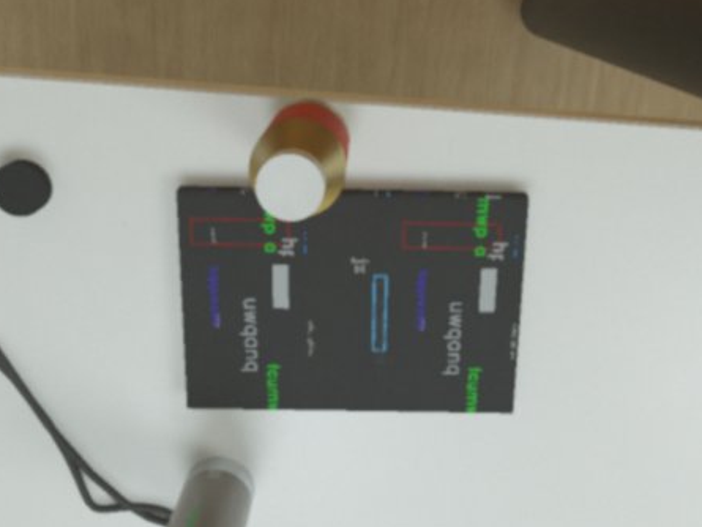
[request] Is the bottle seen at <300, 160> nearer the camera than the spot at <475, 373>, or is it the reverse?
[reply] The bottle seen at <300, 160>.
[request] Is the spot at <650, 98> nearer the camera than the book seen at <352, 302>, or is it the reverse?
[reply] The book seen at <352, 302>.
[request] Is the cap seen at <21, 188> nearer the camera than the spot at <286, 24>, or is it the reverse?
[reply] The cap seen at <21, 188>.
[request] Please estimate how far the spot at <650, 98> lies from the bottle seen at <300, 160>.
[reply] 115.1 cm.
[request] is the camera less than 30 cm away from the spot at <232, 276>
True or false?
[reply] False.
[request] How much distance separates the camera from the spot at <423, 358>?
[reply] 52.0 cm.
